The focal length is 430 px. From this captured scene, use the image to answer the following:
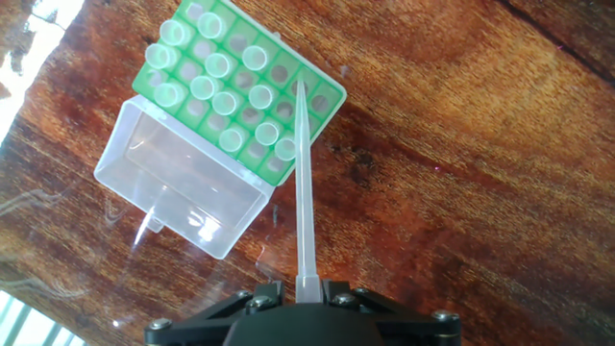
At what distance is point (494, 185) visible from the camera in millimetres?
437

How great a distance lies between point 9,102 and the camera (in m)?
0.438

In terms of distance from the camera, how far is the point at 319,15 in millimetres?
405

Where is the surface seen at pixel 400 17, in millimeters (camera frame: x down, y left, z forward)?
(-140, -83, 402)

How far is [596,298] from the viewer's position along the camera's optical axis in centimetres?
46.2

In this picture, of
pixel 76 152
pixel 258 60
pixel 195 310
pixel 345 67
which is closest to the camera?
pixel 258 60

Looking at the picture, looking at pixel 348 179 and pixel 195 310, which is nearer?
pixel 348 179

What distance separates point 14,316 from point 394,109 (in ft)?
1.591

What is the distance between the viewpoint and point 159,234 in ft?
1.528

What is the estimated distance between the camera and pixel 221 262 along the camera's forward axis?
471mm

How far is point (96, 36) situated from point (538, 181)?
1.489ft

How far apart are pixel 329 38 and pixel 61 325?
0.436m

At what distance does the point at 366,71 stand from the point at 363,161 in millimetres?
89

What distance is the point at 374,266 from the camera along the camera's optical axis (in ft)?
1.524

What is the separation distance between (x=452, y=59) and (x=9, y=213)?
1.590ft

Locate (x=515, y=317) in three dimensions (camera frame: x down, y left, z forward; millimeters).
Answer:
(160, -222, 472)

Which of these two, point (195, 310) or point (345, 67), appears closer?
point (345, 67)

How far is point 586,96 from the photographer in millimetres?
412

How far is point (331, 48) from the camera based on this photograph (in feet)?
1.351

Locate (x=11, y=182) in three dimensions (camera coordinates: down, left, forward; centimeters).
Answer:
(1.4, 31.5, 45.9)

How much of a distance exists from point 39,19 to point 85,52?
51 millimetres

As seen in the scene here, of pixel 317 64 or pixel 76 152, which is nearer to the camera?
pixel 317 64

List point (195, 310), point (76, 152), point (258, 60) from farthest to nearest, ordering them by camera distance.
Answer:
point (195, 310)
point (76, 152)
point (258, 60)
